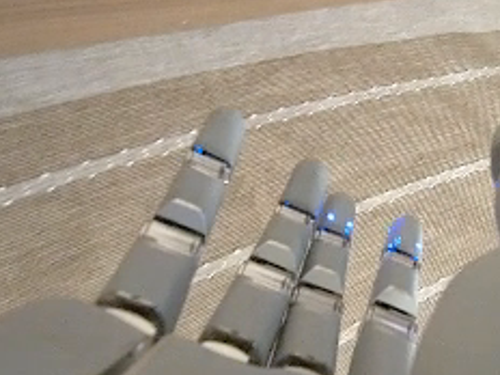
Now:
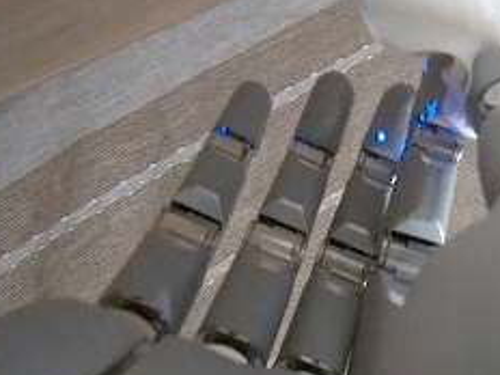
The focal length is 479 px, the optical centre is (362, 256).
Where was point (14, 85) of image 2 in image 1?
out of view
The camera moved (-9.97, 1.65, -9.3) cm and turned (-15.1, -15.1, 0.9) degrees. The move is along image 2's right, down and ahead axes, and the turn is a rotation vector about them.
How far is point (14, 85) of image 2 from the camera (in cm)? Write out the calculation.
Same point in image 1: out of view, so can't triangulate
Depth by eye ≈ 43.1 cm
